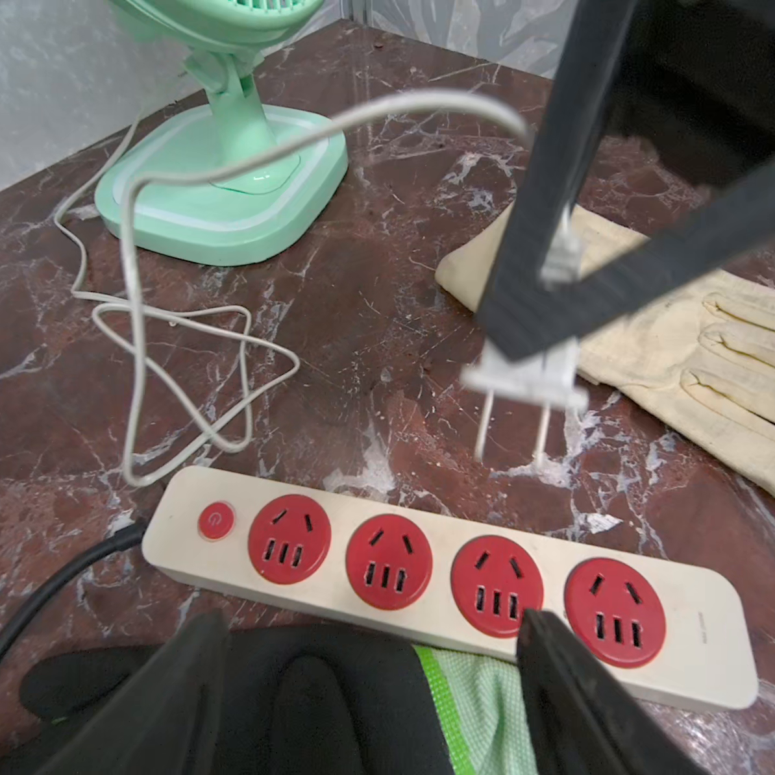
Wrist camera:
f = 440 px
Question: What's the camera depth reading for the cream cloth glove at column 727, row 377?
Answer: 24.5 cm

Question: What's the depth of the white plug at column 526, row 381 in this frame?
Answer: 9.7 cm

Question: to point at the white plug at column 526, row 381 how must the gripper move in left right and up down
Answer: Right 3.5 cm and up 4.5 cm

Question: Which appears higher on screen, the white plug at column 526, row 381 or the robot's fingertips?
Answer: The white plug at column 526, row 381

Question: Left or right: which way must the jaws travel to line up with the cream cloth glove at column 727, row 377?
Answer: Right

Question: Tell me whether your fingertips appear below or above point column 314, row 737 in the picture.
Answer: Above

